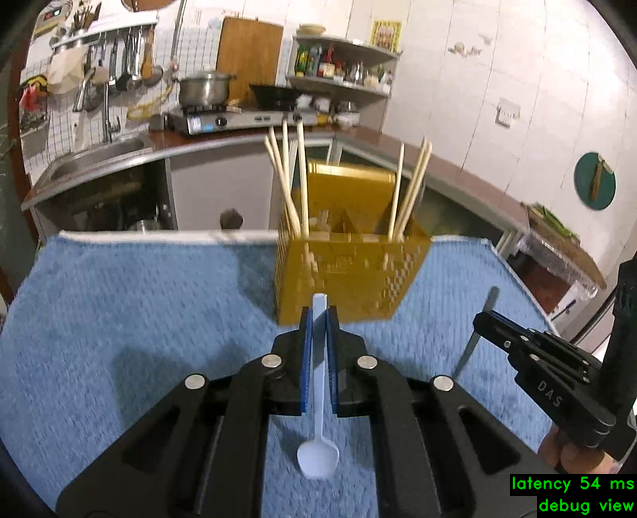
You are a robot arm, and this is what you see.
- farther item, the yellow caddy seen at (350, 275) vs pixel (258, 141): pixel (258, 141)
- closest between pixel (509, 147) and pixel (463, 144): pixel (509, 147)
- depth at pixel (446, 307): 34.8 centimetres
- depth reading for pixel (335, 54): 127.9 centimetres
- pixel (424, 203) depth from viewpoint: 107.9 centimetres
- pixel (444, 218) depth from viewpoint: 104.8 centimetres
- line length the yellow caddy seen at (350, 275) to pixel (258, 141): 100.6 centimetres
